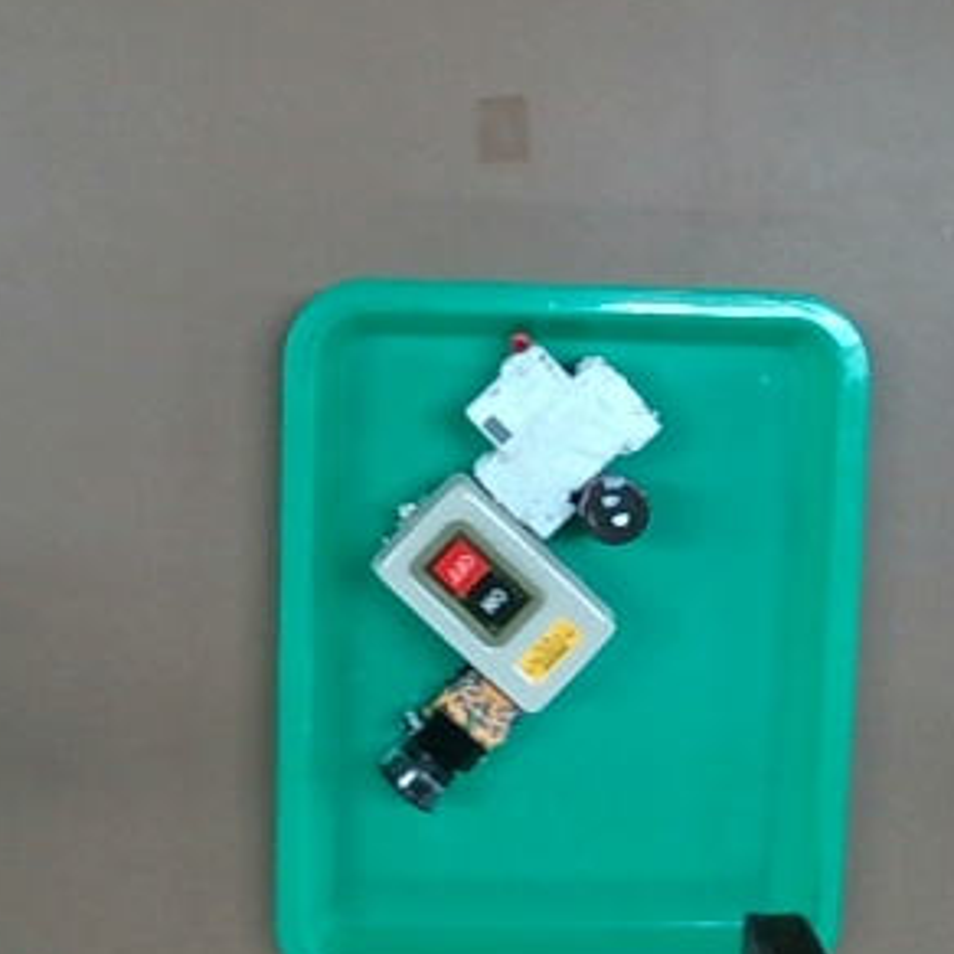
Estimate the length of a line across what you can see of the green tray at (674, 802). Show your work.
Physical size ≈ 26.2 cm
Opposite edges: (282, 636), (853, 651)
Size in the image = √((853 − 282)² + (651 − 636)²) = 571 px
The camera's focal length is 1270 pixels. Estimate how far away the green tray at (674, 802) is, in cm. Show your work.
Depth = focal length × physical size / size in the image = 1270 × 26.2 / 571 = 58.3 cm
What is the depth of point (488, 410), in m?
0.556
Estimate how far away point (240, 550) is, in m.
0.592
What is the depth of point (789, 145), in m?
0.586
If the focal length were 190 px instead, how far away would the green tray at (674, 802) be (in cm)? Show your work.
Depth = focal length × physical size / size in the image = 190 × 26.2 / 571 = 8.7 cm
